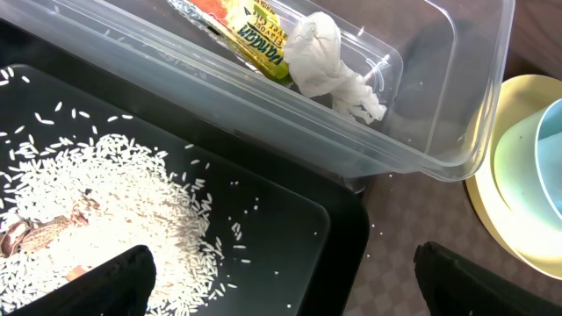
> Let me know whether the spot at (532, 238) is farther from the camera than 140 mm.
Yes
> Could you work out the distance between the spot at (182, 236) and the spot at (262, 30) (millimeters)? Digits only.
162
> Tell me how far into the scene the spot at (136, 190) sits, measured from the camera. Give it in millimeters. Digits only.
190
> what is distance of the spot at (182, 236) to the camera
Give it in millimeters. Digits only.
191
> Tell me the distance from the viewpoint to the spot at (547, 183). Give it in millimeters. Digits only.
219
